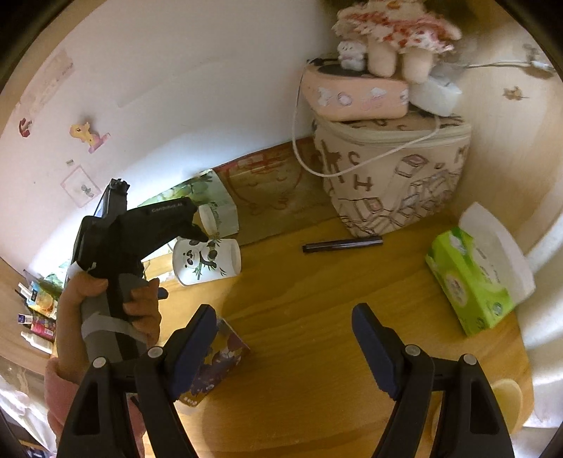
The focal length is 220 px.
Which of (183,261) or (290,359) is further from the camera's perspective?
(183,261)

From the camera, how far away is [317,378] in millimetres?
213

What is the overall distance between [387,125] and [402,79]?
0.058m

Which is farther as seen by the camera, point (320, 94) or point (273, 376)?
point (273, 376)

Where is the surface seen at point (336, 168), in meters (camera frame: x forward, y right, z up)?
(0.236, 0.060, 0.093)

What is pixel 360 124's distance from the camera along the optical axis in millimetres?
183

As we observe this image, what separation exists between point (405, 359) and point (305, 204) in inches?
12.02

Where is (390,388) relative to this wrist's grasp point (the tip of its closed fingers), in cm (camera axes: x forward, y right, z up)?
(-6.7, 3.9, -1.6)

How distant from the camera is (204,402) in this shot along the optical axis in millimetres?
217

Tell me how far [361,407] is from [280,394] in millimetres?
95

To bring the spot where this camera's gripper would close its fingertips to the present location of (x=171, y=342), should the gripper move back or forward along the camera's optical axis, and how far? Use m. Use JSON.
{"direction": "back", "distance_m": 0.052}

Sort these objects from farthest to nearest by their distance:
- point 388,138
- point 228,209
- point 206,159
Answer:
point 228,209 → point 206,159 → point 388,138

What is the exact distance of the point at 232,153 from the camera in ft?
0.947

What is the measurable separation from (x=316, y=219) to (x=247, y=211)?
0.401 ft

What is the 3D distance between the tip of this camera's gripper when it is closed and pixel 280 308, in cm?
14.7

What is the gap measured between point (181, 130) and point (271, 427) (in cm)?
39.1

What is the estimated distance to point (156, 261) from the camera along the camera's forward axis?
1.203ft

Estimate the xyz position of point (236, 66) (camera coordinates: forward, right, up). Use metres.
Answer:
(0.187, -0.058, 0.217)

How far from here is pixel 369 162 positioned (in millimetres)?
188

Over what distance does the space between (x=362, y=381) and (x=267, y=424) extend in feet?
0.397

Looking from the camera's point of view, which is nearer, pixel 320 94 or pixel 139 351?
pixel 139 351

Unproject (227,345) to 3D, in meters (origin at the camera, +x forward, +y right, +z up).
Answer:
(0.205, -0.060, -0.101)

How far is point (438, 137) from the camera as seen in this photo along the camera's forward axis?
15.8 cm

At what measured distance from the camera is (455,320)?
7.93 inches

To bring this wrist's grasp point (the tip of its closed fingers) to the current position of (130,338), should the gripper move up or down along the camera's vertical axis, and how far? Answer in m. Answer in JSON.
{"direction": "down", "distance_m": 0.021}

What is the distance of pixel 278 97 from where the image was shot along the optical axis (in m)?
0.234

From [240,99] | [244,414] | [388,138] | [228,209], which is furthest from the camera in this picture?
[228,209]
